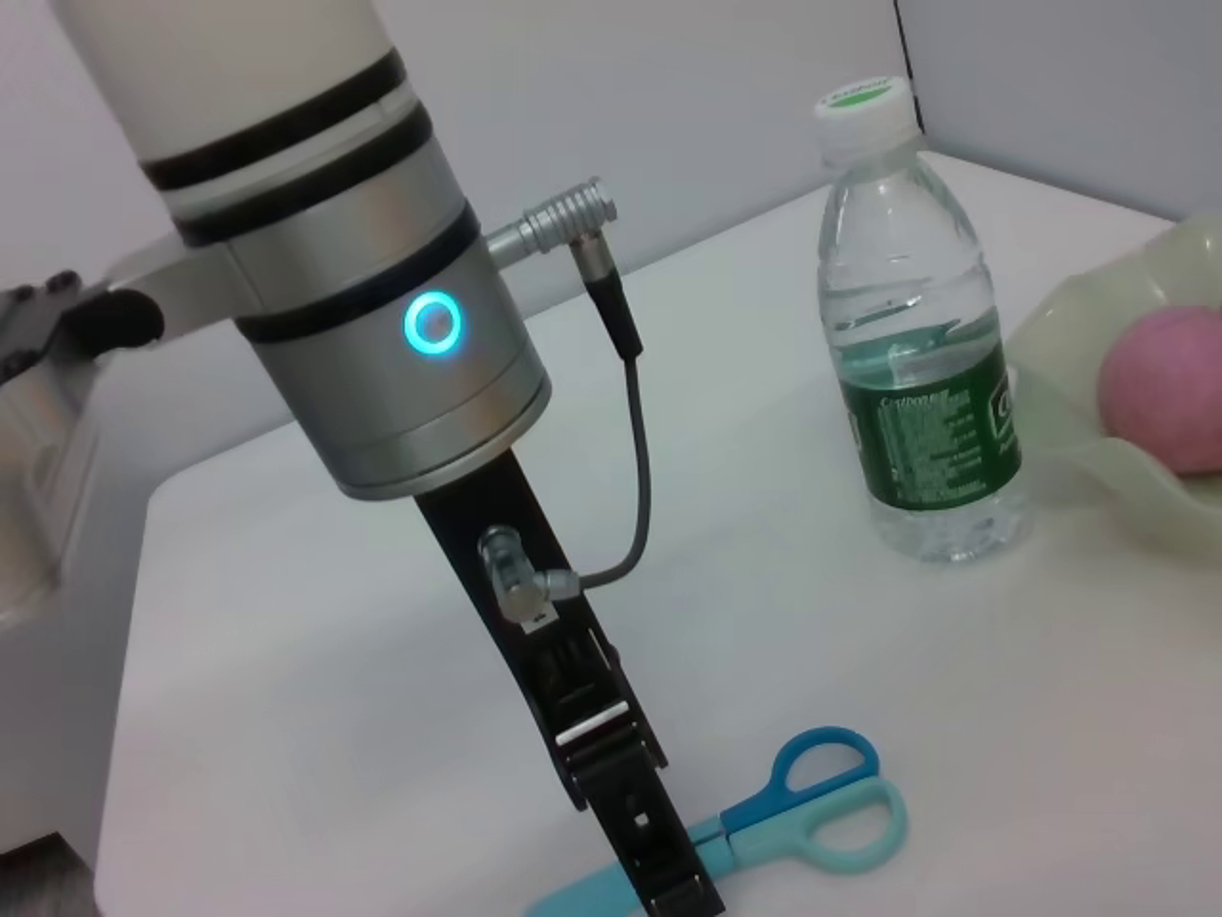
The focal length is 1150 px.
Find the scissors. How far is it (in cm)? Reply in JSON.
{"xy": [812, 820], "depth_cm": 35.9}
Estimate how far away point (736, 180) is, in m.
0.83
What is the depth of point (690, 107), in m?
0.80
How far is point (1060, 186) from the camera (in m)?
0.72
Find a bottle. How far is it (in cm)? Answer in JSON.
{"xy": [921, 325], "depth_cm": 39.6}
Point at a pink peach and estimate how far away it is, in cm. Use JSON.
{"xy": [1165, 383], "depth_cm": 41.8}
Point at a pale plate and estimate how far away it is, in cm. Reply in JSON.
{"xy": [1062, 363], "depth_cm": 46.3}
